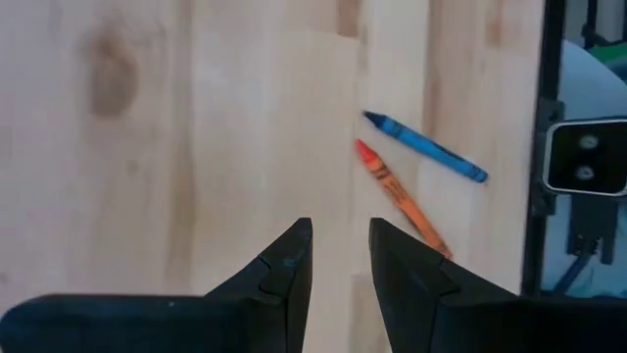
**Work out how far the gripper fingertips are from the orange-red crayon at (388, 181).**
7.2 centimetres in a straight line.

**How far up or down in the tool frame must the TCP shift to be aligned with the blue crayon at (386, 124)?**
Shift 2.5 centimetres up.

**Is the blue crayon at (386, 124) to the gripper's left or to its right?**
Right, no doubt.

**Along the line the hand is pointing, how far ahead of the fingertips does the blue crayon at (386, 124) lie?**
Close to 7.2 centimetres.

